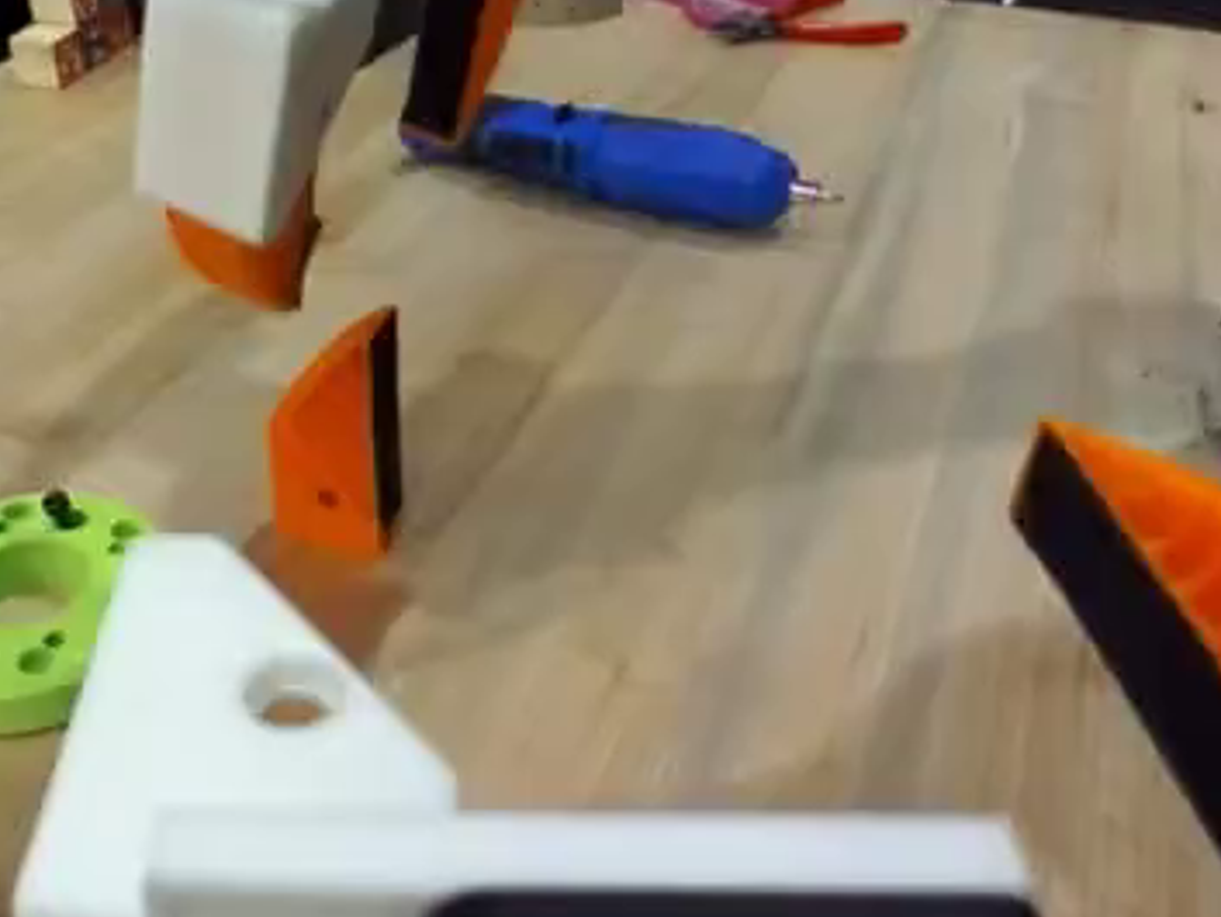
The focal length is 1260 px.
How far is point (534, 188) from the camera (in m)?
0.65
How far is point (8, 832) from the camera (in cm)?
33.0
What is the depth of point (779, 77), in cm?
77.8
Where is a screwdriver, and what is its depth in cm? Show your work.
Position in the image: (690, 174)
Endpoints: (642, 212), (658, 120)
Span in pixels = √((658 − 642)² + (212 − 120)²) = 93 px
Actual span ≈ 4.4 cm
Depth = focal length × actual span ÷ span in pixels = 1260 × 4.4 ÷ 93 = 59.6 cm
